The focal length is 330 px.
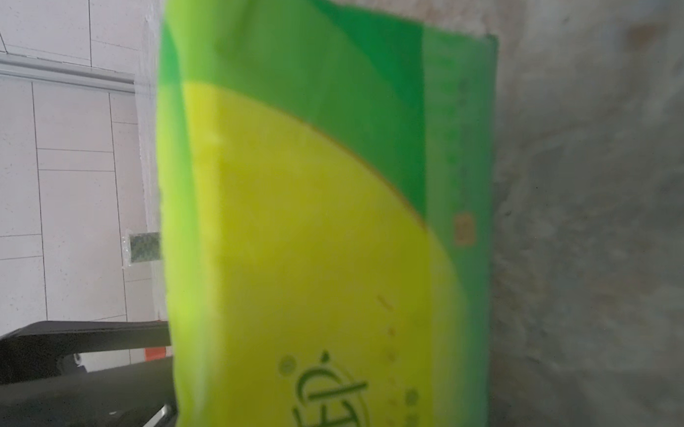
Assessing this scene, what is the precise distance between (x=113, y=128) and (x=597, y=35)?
83.3 centimetres

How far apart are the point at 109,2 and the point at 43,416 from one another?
619 mm

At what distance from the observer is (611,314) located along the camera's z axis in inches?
2.73

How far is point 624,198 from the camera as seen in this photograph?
6.7 centimetres

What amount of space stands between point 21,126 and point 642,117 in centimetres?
86.4

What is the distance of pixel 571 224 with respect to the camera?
0.244 ft

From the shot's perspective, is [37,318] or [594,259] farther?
[37,318]

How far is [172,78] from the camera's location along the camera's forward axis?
0.048m

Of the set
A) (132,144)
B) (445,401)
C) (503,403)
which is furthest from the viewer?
(132,144)

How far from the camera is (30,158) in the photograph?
60.2 cm

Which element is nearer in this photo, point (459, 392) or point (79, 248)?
point (459, 392)

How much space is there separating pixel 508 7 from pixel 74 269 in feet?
2.591

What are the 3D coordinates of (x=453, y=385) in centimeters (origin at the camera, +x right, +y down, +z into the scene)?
(2.0, 3.0, 6.1)

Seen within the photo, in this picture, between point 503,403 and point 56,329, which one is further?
point 56,329

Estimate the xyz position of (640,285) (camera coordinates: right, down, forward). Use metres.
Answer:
(0.056, 0.013, 0.066)

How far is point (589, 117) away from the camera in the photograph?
0.071 metres

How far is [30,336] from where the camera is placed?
14.1 centimetres

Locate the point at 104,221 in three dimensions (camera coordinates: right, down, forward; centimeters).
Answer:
(-49.0, 1.7, 65.6)

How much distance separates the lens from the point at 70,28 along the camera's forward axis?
54.9cm

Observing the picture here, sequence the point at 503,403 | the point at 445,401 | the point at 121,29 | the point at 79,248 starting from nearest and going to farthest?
the point at 445,401 → the point at 503,403 → the point at 121,29 → the point at 79,248

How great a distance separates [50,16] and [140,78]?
144mm

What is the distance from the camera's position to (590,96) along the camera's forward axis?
0.071m
